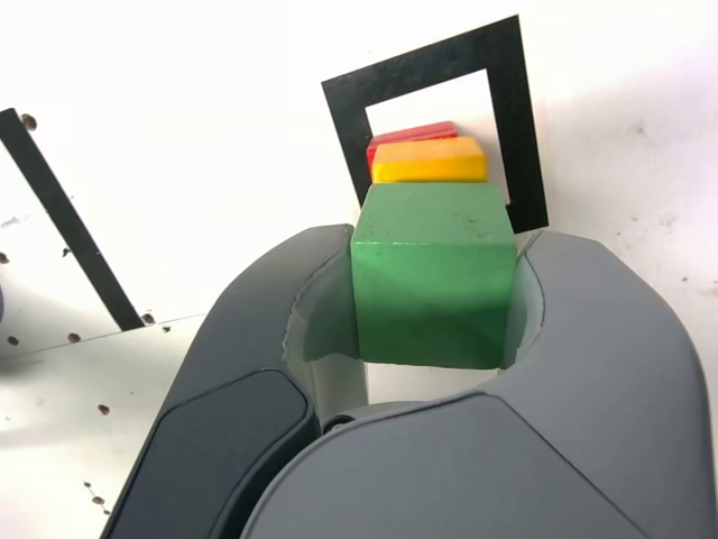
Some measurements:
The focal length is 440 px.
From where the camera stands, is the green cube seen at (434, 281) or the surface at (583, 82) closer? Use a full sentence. From the camera's viewpoint, the closer of the green cube seen at (434, 281) and the surface at (583, 82) is the green cube seen at (434, 281).
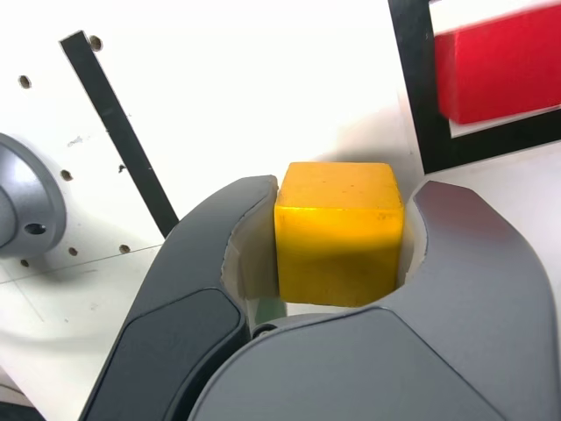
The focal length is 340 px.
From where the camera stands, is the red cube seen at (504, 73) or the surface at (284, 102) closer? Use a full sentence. From the camera's viewpoint, the closer of the red cube seen at (504, 73) and the surface at (284, 102) is the red cube seen at (504, 73).
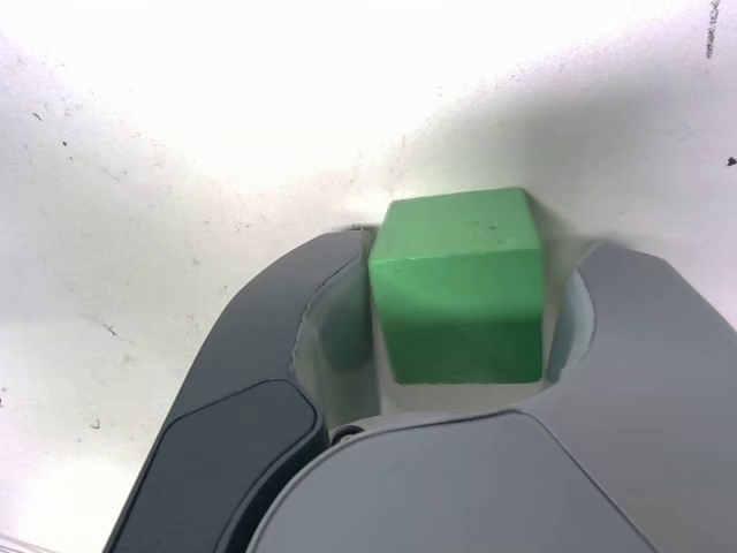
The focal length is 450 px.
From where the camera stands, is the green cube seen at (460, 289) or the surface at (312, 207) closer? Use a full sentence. From the camera's viewpoint, the closer of the green cube seen at (460, 289) and the surface at (312, 207) is the green cube seen at (460, 289).
